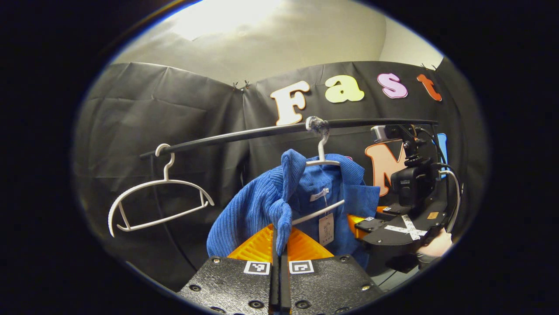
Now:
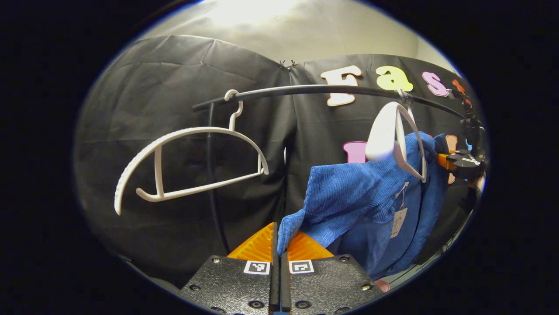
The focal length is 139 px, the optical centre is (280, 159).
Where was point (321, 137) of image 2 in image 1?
[272, 158]
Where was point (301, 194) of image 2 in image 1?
hidden
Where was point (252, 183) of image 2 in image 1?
[211, 210]
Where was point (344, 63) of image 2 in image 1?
[294, 79]
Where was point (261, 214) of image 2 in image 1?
hidden
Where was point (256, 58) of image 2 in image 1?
[207, 84]
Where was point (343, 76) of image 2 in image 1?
[291, 94]
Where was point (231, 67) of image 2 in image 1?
[181, 98]
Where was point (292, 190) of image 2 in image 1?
hidden
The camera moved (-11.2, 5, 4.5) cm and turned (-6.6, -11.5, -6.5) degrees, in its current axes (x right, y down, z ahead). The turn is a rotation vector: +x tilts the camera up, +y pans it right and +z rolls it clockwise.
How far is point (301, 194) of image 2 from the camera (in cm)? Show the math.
Match in image 1: hidden, so can't triangulate
Depth by eye ~ 81.9 cm
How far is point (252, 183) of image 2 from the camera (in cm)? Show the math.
Match in image 1: (211, 210)
Lens distortion: too large to triangulate
Depth by eye ~ 63.7 cm
